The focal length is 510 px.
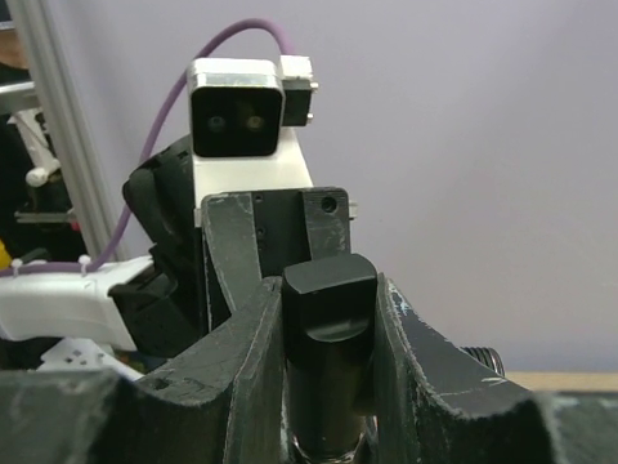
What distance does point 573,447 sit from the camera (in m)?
0.030

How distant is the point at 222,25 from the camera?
57.6 centimetres

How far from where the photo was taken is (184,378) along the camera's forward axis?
0.255ft

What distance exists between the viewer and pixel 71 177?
0.670m

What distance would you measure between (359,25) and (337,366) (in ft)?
1.639

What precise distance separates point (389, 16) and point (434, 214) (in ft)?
0.803

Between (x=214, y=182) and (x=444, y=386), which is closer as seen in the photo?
(x=444, y=386)

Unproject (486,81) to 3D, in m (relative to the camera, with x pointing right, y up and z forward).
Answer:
(0.199, 0.169, 0.558)

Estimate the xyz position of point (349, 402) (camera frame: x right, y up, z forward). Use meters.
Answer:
(0.011, -0.048, 0.141)

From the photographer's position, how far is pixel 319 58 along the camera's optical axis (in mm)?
576

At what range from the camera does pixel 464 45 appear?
0.545 meters

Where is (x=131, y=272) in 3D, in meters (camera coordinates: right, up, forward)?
(-0.133, -0.030, 0.387)

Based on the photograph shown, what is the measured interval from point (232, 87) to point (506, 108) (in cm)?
44.1

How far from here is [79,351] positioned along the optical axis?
502 mm

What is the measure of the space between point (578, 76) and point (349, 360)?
53.8 cm

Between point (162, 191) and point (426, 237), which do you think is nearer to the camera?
point (162, 191)

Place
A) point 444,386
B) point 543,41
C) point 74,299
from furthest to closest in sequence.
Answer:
point 543,41 → point 74,299 → point 444,386

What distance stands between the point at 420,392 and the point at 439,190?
22.89 inches

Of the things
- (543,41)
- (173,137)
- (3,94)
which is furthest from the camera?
(3,94)

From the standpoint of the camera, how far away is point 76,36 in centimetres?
60.9

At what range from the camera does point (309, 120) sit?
0.258 metres

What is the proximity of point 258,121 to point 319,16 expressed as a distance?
1.219 ft

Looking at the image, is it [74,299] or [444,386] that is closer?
[444,386]
